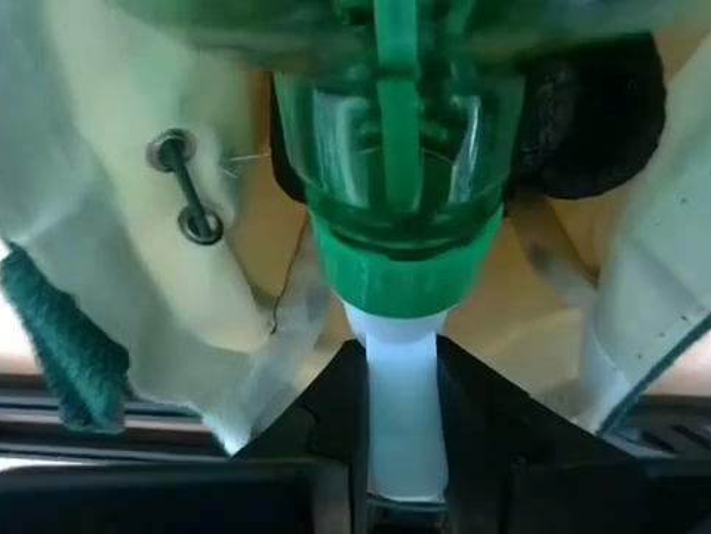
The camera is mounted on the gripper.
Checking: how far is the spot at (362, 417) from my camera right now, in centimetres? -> 7.3 centimetres
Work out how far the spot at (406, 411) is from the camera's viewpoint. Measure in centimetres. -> 8.8 centimetres
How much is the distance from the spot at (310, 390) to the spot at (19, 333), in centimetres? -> 28.6 centimetres
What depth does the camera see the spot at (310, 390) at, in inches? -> 3.1 inches
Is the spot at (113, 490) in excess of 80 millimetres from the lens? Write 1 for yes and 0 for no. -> 0
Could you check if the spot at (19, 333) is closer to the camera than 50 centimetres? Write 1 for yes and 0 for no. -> 1
